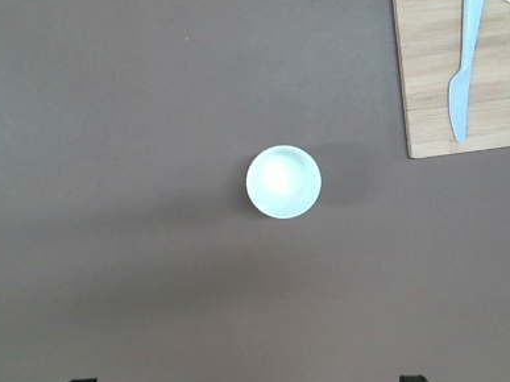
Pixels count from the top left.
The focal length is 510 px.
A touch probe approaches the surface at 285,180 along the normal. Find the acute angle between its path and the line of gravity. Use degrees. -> 16 deg.
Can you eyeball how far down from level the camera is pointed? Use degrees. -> 81 deg.
